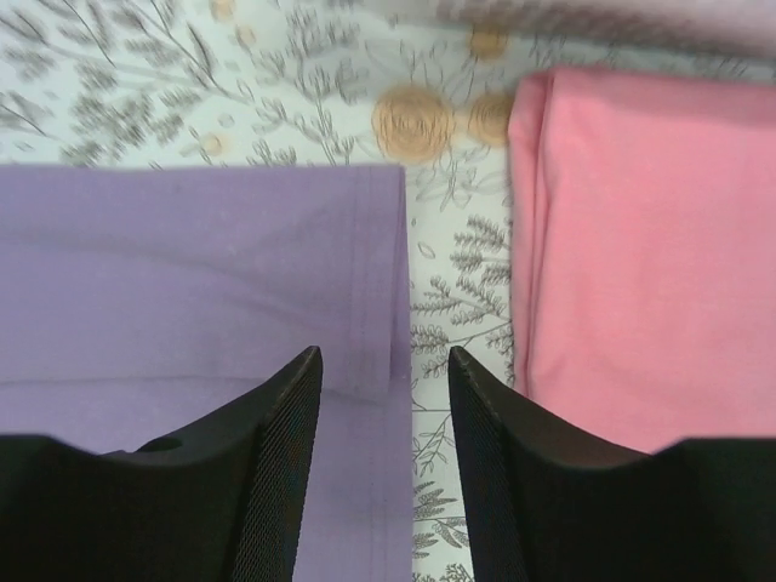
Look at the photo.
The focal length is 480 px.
Prompt: Distance the end effector must still advance to draw level with the purple cloth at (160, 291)? Roughly is fine. Don't use digits.
Response: six centimetres

Prompt: Lateral shift needed to align the end effector with the purple cloth? Roughly is fine. Don't use digits.
Response: left eleven centimetres

